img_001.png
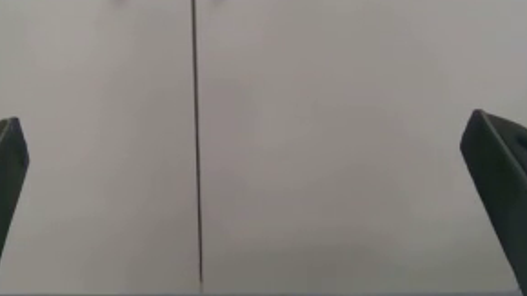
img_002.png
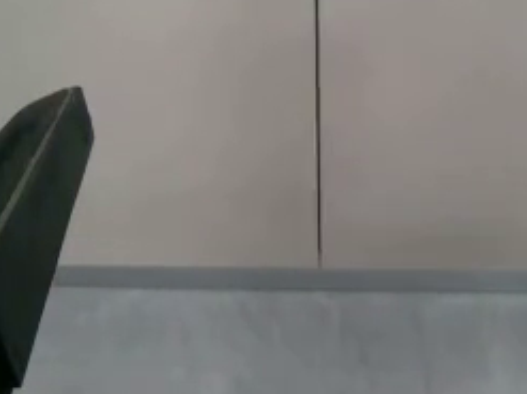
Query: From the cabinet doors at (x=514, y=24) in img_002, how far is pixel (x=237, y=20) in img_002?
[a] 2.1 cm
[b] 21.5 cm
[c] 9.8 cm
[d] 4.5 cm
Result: b
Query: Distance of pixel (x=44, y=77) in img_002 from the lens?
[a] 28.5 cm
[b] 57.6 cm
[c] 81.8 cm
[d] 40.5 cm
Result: b
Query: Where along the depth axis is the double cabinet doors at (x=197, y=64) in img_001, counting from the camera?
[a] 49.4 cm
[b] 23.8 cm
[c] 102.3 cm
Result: a
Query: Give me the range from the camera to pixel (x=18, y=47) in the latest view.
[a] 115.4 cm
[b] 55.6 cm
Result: b
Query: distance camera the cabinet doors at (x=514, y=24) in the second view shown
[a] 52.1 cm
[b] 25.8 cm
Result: a
